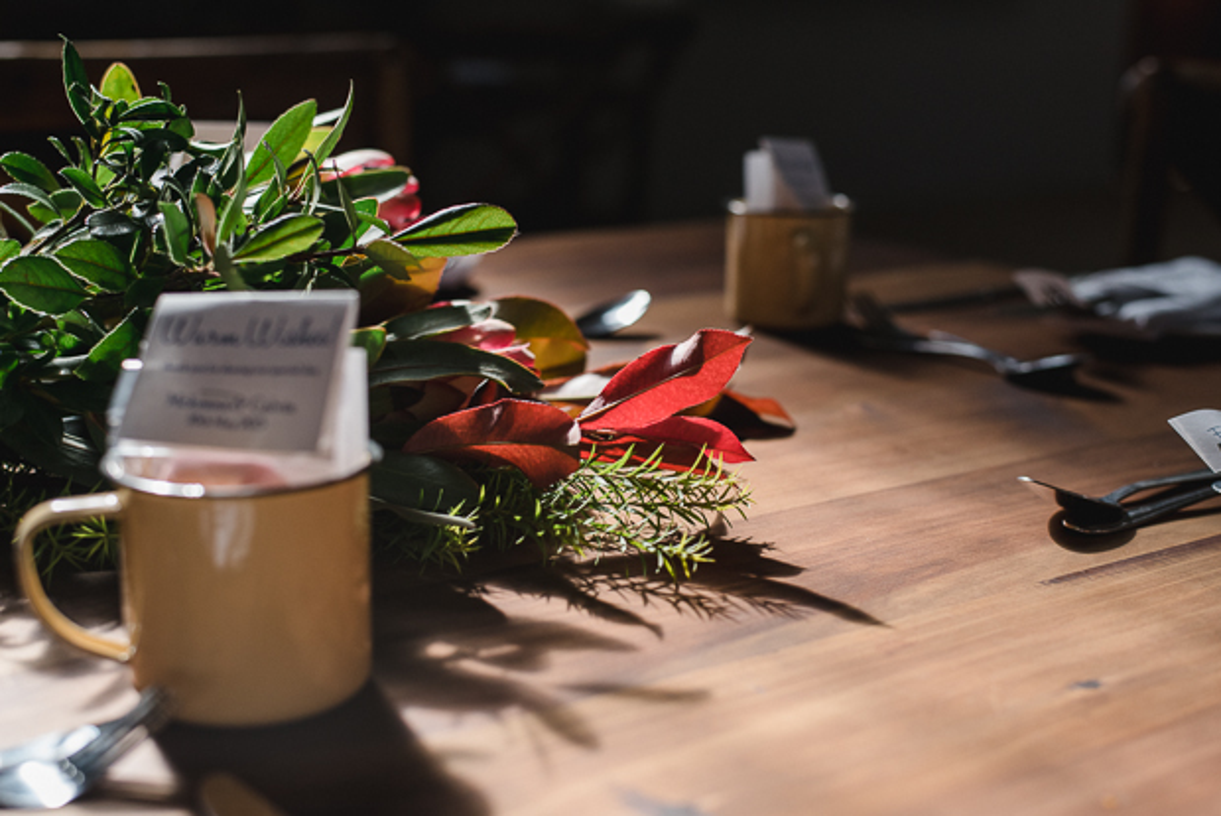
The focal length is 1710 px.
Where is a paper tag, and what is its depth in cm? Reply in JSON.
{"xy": [241, 371], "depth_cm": 54.4}
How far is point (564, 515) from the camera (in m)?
0.70
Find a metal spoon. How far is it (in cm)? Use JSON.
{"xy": [956, 345], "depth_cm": 104.5}
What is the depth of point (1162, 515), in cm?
74.9
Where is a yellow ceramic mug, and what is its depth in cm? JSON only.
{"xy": [227, 592], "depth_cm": 55.2}
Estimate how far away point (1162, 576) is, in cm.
68.5
